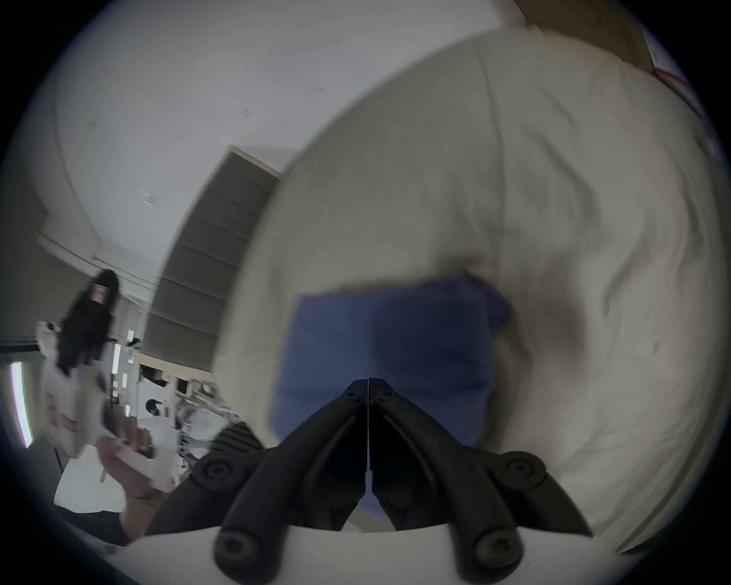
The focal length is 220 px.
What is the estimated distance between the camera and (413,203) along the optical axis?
0.217m

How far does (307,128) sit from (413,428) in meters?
1.224

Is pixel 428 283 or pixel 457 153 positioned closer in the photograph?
pixel 428 283

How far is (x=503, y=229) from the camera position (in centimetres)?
14.1

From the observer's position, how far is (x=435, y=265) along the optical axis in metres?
0.174

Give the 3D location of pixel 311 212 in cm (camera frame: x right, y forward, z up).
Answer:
(-10.9, 41.0, 16.2)

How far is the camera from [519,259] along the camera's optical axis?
0.126 metres

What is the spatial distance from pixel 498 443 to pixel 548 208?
0.168 m

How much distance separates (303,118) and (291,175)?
0.389m

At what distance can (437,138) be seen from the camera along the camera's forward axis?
0.224 metres

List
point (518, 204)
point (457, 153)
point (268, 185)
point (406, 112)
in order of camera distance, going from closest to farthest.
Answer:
point (518, 204) < point (457, 153) < point (406, 112) < point (268, 185)

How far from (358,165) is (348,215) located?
0.401 ft

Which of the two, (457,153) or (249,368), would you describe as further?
(249,368)

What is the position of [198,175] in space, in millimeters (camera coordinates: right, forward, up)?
(-1200, 1094, 846)

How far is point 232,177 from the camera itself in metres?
0.911

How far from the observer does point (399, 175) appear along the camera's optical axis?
0.252m

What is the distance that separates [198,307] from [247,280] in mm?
370

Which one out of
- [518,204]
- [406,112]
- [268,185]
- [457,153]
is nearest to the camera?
[518,204]

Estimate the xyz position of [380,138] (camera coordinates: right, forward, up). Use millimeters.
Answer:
(28, 330, 282)

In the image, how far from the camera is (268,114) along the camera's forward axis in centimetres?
76.4

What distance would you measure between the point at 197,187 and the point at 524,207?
193.9 cm

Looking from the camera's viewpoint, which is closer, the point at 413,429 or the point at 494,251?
the point at 413,429

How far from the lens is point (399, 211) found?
8.97 inches
